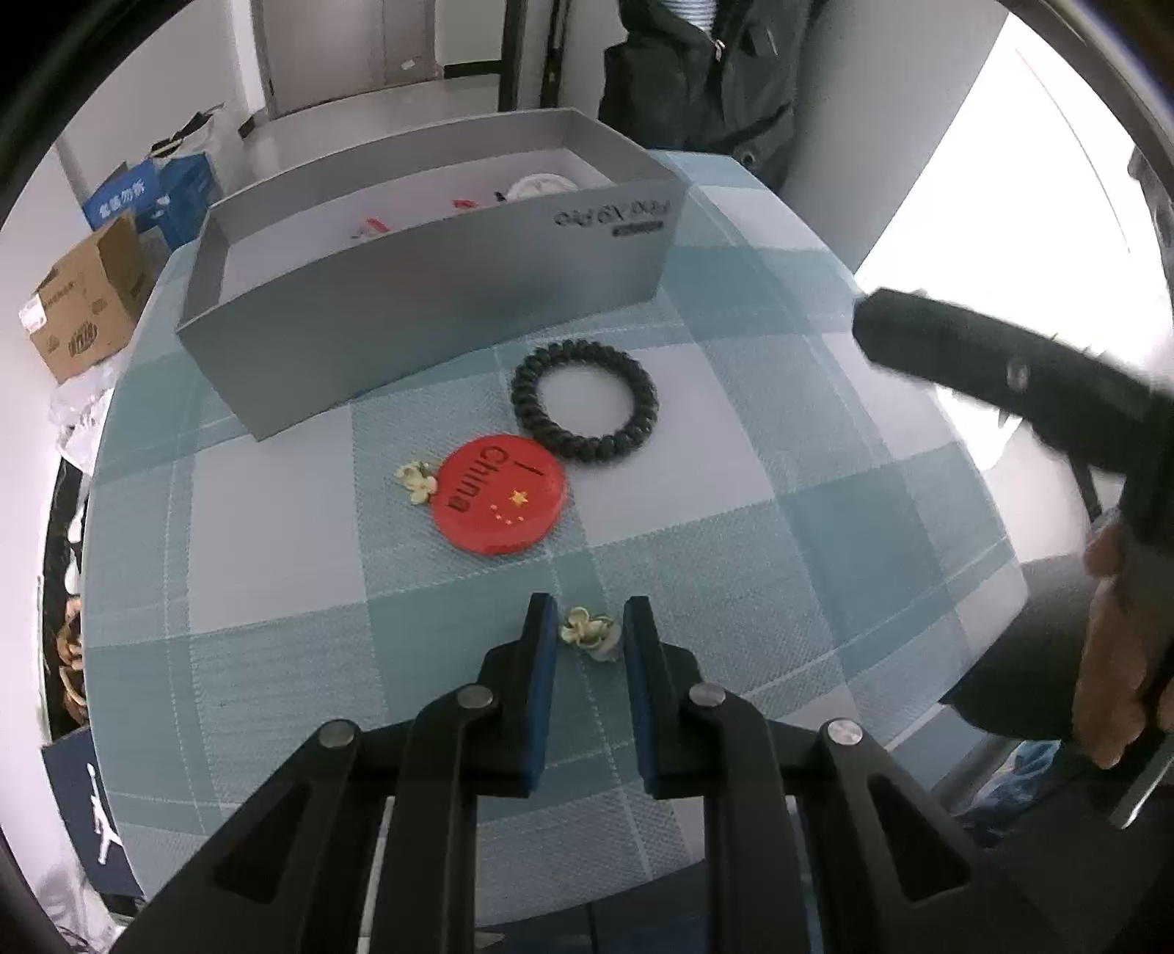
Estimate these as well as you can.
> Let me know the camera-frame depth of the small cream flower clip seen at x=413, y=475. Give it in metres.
0.136m.
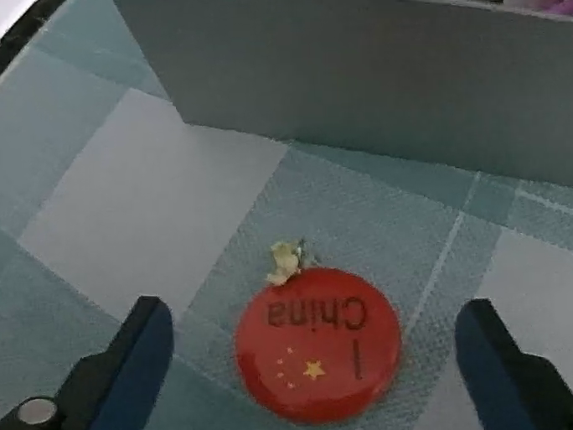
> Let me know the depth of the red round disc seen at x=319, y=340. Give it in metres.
0.125m.
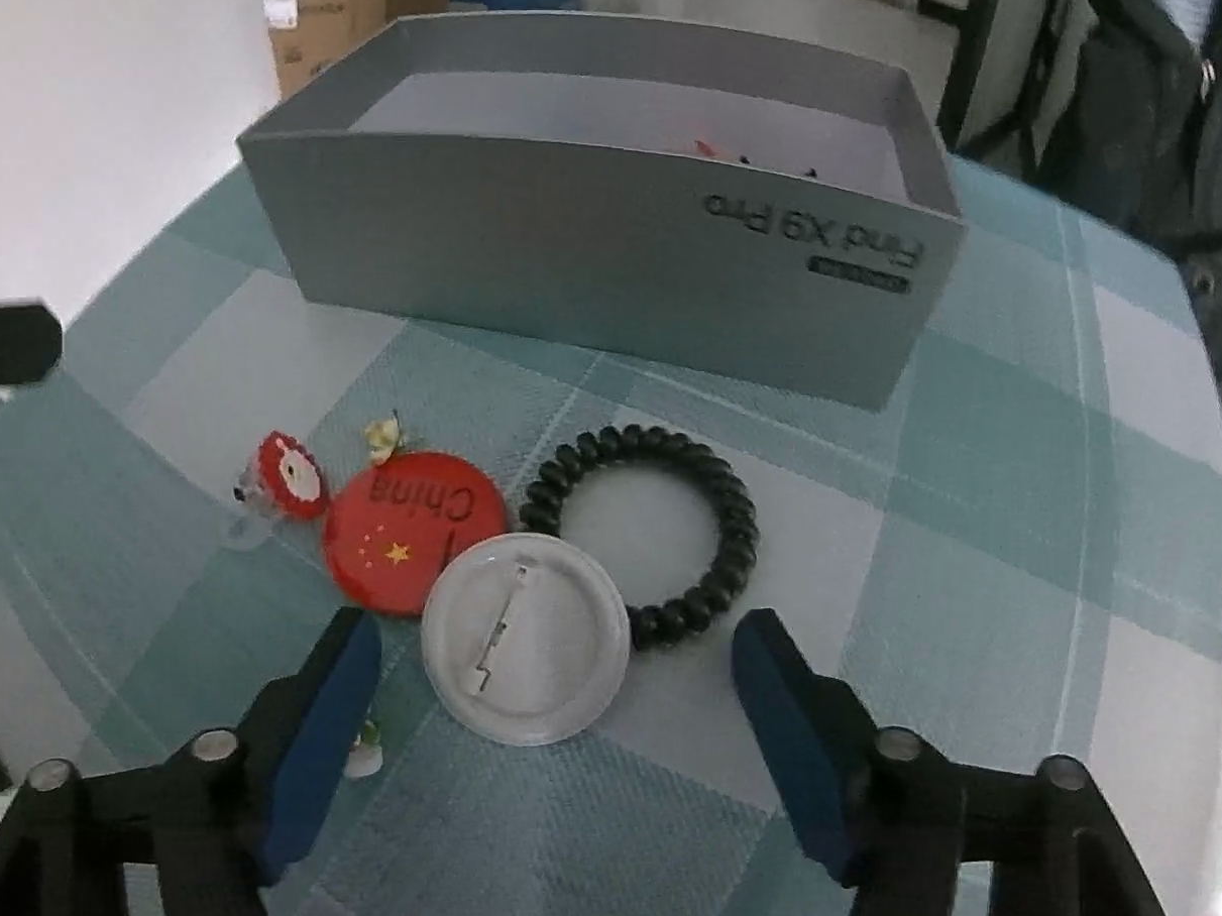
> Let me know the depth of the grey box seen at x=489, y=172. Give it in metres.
0.128m.
